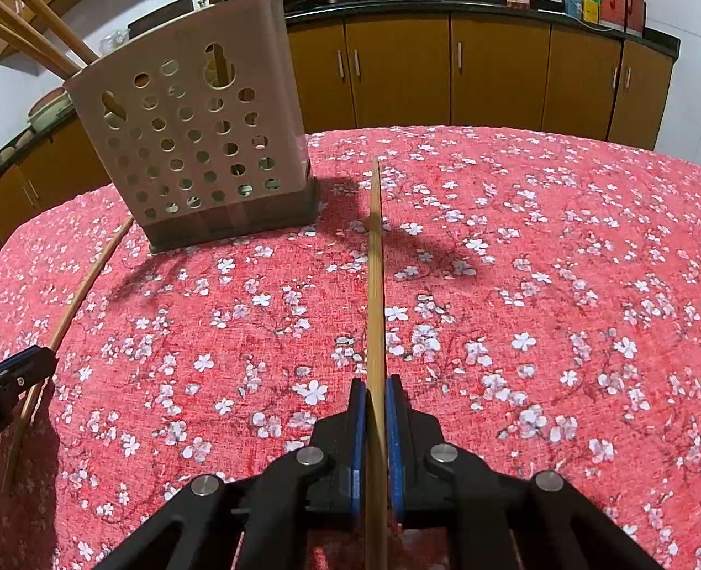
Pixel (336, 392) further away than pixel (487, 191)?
Nope.
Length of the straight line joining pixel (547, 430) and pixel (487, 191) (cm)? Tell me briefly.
Between pixel (547, 430) and pixel (487, 191), the distance is 16.4 cm.
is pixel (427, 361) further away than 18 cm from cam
Nope.
